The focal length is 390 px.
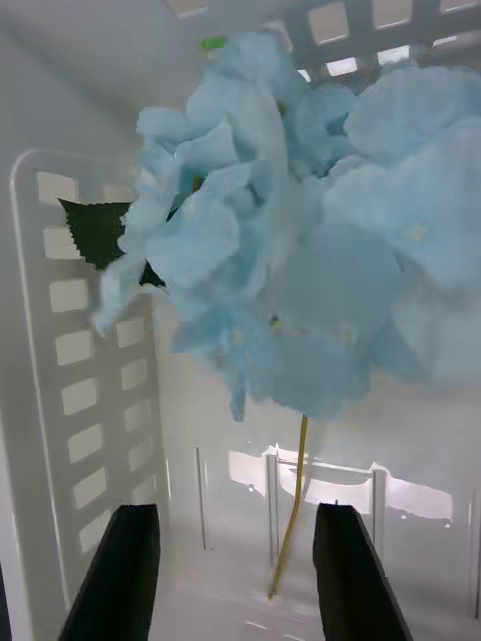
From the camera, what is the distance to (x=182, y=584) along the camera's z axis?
0.271m

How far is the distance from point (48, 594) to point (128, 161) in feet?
0.746

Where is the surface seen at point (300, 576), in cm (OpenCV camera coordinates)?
(3.8, 15.7, 23.9)

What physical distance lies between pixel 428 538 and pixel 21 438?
0.687 ft

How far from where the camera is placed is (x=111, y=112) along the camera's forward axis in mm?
205

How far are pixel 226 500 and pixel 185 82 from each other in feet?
0.792

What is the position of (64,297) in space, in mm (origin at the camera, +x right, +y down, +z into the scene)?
(-84, -11, 190)

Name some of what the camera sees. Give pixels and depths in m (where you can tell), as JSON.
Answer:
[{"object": "blue flower", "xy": [291, 251]}, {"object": "stem", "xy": [296, 502], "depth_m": 0.230}]

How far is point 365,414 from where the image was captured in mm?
209

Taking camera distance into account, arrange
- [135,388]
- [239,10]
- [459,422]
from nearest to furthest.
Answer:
[239,10], [459,422], [135,388]

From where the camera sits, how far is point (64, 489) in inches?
7.60

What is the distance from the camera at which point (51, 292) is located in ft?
0.603

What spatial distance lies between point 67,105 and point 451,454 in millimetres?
255

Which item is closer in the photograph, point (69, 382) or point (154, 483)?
point (69, 382)

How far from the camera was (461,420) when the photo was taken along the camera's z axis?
19.2 centimetres

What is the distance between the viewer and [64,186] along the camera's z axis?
18.9 centimetres

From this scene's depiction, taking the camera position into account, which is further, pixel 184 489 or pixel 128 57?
pixel 184 489

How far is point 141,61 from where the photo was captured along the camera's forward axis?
177mm
